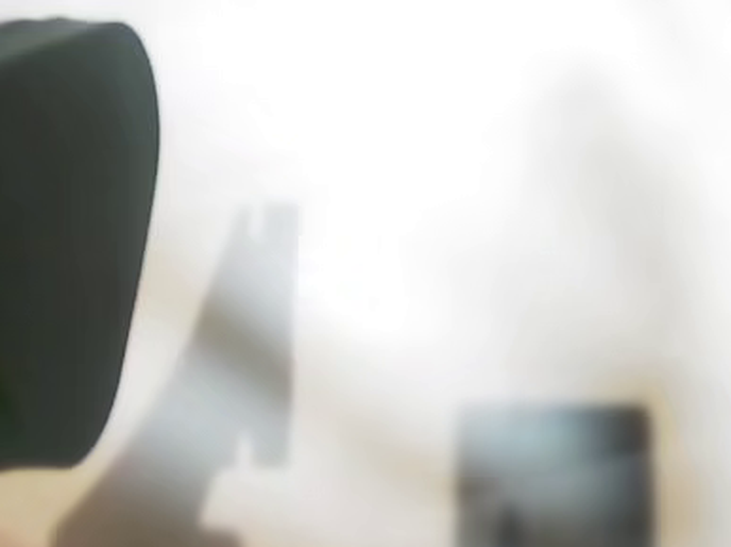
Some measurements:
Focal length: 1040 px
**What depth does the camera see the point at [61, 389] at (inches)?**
roughly 3.2 in

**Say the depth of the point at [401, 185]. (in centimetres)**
roughly 19.4 cm

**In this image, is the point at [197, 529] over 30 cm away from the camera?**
no

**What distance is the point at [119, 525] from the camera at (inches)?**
roughly 7.7 in

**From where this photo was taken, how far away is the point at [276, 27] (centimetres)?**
roughly 19.8 cm

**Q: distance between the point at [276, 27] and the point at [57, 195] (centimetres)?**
roughly 12.6 cm

